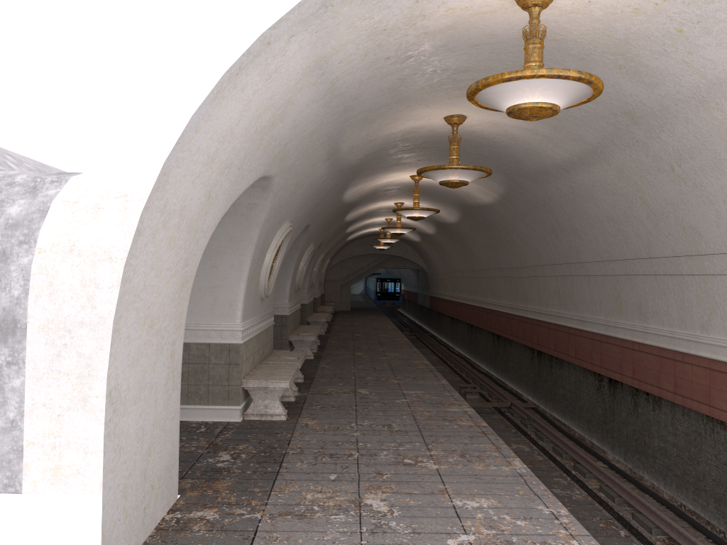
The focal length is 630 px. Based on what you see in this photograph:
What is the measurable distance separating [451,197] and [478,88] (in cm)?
1084

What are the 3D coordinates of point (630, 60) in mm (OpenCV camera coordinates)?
(2384, -1890, 5616)

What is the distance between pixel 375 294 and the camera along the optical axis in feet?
161

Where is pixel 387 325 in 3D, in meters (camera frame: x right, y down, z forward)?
(0.95, 2.06, 24.47)

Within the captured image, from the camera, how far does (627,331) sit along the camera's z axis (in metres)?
9.55

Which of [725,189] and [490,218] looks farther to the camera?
[490,218]

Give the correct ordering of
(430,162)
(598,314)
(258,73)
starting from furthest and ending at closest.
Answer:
(430,162) → (598,314) → (258,73)

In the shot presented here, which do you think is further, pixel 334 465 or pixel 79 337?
pixel 334 465

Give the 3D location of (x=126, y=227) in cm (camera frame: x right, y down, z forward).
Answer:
(-203, -39, 540)

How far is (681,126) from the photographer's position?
6.16 metres

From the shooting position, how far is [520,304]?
15629mm

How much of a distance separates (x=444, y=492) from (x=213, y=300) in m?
3.88

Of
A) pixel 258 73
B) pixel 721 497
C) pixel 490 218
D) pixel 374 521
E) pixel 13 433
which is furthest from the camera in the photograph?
pixel 490 218

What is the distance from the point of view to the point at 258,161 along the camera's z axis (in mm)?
5549

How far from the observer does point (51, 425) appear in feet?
16.9

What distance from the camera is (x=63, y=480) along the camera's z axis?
516 centimetres

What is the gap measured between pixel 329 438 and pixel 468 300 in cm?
1577

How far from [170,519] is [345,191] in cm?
852

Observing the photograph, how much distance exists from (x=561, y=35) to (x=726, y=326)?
3.86 meters

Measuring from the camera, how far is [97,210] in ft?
18.1

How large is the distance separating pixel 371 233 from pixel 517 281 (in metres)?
14.9

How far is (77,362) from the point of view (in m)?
5.17

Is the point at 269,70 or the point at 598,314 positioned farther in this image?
the point at 598,314
